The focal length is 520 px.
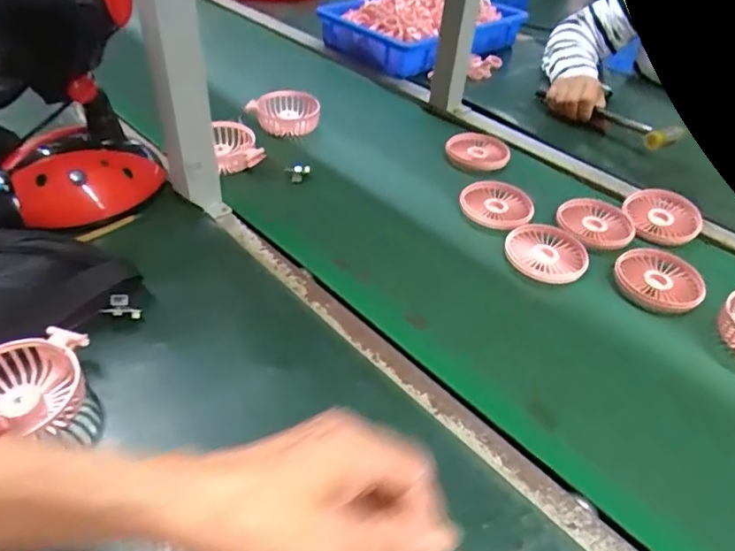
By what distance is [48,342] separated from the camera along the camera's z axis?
1.345 ft

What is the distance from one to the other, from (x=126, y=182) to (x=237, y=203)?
0.426ft

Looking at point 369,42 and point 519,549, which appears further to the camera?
point 369,42

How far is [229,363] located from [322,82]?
2.334ft

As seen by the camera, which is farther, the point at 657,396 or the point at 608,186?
the point at 608,186

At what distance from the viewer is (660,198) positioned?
0.646 meters

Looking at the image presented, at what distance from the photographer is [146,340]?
455 mm

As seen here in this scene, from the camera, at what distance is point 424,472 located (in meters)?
0.257

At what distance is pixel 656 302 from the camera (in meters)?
0.535

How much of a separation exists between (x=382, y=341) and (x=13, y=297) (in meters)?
0.308

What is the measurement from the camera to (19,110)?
0.557 metres

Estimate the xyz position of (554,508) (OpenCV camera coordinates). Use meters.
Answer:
(0.131, 0.165, 0.370)

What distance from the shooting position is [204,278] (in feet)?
1.664

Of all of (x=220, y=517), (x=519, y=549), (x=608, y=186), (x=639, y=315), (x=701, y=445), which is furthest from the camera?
(x=608, y=186)

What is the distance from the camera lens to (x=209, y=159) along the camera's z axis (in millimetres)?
553

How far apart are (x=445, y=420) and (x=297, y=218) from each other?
0.324m

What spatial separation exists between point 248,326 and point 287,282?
0.192 ft

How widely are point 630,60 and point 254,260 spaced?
849 mm

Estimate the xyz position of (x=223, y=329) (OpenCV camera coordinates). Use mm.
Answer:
(-132, 49, 480)

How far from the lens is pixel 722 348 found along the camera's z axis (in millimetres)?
497

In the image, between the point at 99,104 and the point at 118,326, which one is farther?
the point at 99,104

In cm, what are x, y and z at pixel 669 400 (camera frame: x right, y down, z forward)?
(25.9, 10.7, 44.9)

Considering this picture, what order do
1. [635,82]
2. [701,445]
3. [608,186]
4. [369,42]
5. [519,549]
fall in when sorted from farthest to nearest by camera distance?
[635,82] > [369,42] > [608,186] > [701,445] > [519,549]
